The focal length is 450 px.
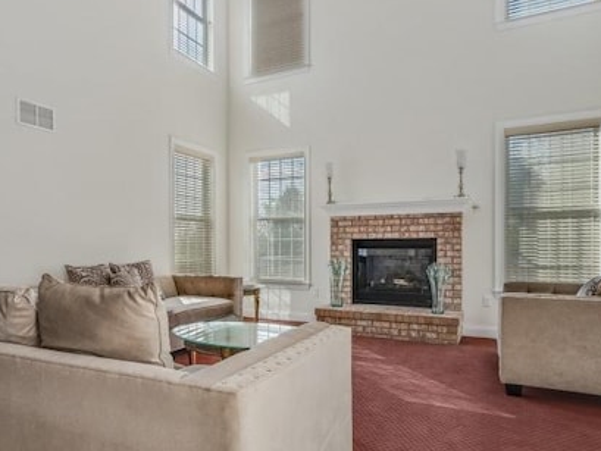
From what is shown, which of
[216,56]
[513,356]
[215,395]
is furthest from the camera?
[216,56]

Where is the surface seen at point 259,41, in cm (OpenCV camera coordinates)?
(-60, -256, 646)

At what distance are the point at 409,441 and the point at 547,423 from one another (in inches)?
36.1

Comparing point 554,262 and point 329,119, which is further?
point 329,119

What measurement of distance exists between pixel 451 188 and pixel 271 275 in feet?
8.40

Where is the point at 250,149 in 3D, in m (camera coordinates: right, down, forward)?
(-0.72, -1.06, 6.34)

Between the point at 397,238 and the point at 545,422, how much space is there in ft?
9.68

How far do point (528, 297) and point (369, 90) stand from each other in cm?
351

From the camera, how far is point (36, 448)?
132 centimetres

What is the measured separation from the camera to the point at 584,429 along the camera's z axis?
2608 mm

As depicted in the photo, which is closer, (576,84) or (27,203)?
(27,203)

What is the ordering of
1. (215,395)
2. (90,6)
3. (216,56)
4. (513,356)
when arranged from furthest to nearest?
(216,56) → (90,6) → (513,356) → (215,395)

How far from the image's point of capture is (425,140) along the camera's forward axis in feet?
17.9

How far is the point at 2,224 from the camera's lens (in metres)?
3.40

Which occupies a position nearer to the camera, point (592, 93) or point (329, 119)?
point (592, 93)

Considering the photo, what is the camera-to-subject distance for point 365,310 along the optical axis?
5.15m

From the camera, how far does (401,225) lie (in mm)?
5446

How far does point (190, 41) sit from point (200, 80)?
51 cm

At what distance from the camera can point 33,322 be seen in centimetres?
157

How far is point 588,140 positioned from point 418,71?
1.95 m

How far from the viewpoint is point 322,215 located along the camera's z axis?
591cm

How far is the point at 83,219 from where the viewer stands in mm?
4115

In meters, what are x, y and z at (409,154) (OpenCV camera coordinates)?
(1.28, -0.83, 5.53)
